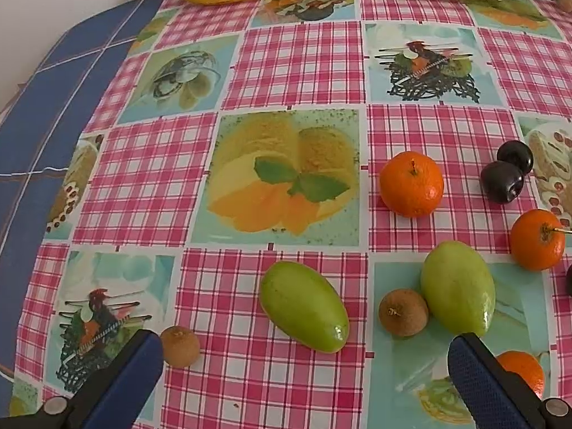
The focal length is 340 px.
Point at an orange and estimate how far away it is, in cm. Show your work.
Pixel: (409, 178)
Edges: (411, 151), (411, 217)
Apparent span = 217 - 151 = 66 px
Physical span ≈ 3.9 cm
Depth = focal length × physical span / apparent span = 340 × 3.9 / 66 = 20.1 cm
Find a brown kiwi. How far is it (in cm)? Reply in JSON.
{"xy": [403, 313], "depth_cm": 16.3}
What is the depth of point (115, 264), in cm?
22.9
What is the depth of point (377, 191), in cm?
22.0
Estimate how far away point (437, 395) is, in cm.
16.2
